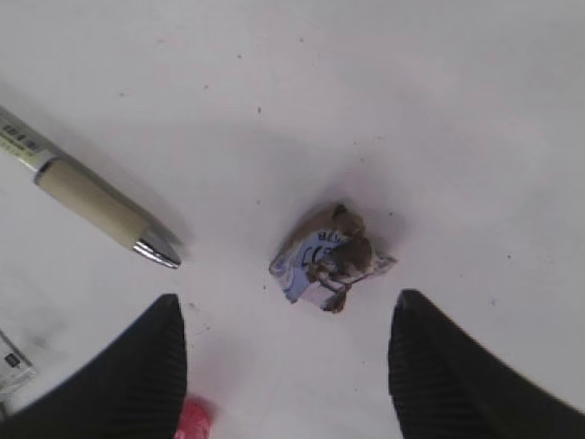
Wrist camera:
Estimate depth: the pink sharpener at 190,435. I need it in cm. 19.3
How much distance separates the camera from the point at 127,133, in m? 0.170
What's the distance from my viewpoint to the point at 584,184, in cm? 15.5
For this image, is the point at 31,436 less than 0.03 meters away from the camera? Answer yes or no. No.
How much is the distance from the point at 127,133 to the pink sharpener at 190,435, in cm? 11.2
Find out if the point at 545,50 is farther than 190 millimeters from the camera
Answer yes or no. No.
